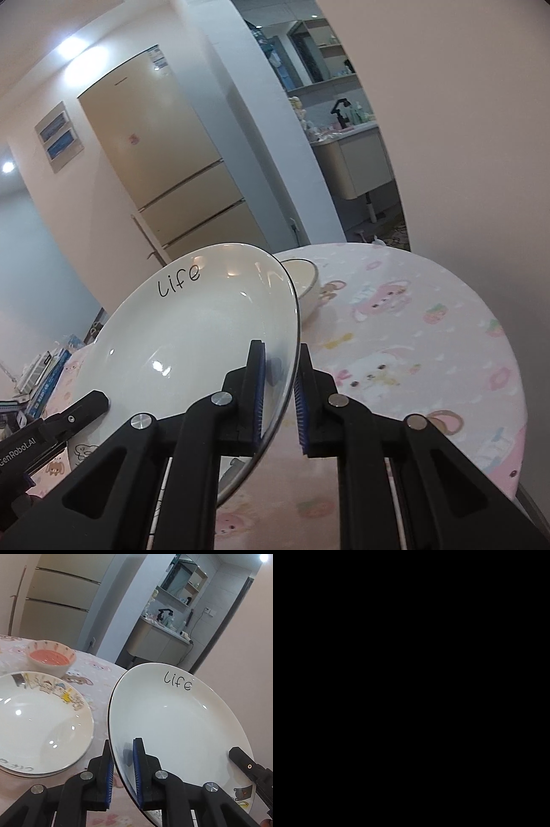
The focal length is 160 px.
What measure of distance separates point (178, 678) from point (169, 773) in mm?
153

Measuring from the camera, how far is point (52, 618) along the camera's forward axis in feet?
3.414

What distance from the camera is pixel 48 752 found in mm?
204

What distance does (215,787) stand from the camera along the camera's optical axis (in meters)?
0.062

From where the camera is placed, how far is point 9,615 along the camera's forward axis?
3.653 ft

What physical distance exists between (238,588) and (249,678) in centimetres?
191.1

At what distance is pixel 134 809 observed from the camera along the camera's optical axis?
0.204 m

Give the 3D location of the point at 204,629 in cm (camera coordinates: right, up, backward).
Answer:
(90.5, 80.8, -192.6)

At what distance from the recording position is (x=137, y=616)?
1.417m

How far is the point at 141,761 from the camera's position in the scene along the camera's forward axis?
0.283 ft

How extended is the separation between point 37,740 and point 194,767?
0.222 m

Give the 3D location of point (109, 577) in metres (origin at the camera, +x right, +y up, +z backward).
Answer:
(-0.261, 1.198, -1.418)

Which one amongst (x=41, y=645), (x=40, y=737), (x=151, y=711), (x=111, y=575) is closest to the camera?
(x=151, y=711)

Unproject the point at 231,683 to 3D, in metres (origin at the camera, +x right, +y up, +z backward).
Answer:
(0.344, 0.029, -0.520)

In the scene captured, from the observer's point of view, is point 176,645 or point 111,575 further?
point 176,645

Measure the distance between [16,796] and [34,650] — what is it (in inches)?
12.57

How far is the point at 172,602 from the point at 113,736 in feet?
7.223

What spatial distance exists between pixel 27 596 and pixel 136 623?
1.064 meters

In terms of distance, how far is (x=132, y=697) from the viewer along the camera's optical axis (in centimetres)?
16.1

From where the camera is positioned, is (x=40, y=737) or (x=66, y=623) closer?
(x=40, y=737)

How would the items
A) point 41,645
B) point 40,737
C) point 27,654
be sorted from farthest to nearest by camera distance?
point 41,645 > point 27,654 > point 40,737

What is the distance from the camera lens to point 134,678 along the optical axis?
0.168 meters

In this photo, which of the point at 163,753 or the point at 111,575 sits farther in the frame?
the point at 111,575
